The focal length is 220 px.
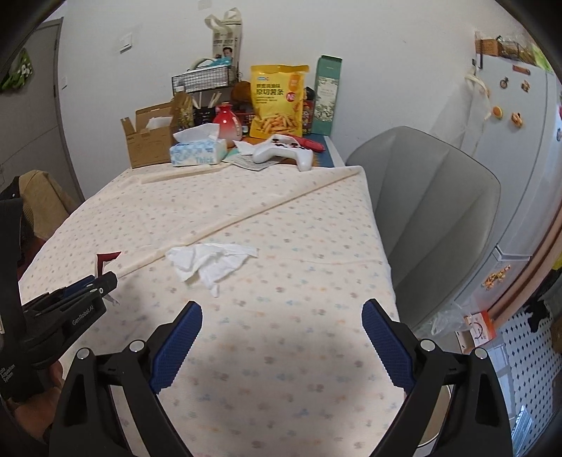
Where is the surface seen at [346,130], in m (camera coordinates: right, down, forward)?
(0.298, -0.504, 0.856)

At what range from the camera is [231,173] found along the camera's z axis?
1.555 feet

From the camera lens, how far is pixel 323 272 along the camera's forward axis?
10.77 inches

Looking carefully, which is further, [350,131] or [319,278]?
[350,131]

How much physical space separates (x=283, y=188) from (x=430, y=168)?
0.410 m

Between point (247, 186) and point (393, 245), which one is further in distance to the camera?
point (393, 245)

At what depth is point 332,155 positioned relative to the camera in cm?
62.4

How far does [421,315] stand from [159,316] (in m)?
0.516

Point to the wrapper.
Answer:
(105, 260)

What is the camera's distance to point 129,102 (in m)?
0.768

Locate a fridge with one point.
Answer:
(509, 158)

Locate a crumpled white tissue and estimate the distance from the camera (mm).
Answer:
(211,260), 265 mm

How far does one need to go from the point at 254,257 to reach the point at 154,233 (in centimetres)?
17.9

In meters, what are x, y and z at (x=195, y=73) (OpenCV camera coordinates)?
(-0.338, -0.665, 0.611)

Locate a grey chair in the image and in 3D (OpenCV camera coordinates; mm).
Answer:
(439,211), at (392, -74, 425)

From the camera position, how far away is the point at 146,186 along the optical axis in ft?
1.418

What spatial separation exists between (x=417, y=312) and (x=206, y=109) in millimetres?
963

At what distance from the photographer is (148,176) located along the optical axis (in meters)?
0.436

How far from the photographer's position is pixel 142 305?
217 mm

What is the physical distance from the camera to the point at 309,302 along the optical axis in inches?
9.43

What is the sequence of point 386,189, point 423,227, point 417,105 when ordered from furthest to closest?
point 417,105, point 386,189, point 423,227
